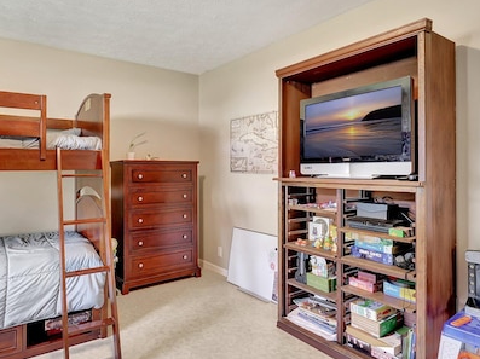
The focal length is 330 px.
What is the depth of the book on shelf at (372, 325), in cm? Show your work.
Edges: (350, 324), (402, 324)
Actual span ≈ 34.4 cm
Span in the image = 402 − 350 = 52 px
Distance = focal length × actual span / span in the image = 330 × 34.4 / 52 = 218.3 cm
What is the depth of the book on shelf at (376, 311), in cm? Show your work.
Edges: (349, 302), (395, 315)
Actual span ≈ 32.1 cm
Span in the image = √((395 − 349)² + (315 − 302)²) = 48 px
Distance = focal length × actual span / span in the image = 330 × 32.1 / 48 = 220.7 cm
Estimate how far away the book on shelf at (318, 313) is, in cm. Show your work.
Edges: (294, 301), (336, 319)
Actual span ≈ 34.7 cm
Span in the image = √((336 − 294)² + (319 − 301)²) = 46 px
Distance = focal length × actual span / span in the image = 330 × 34.7 / 46 = 248.9 cm
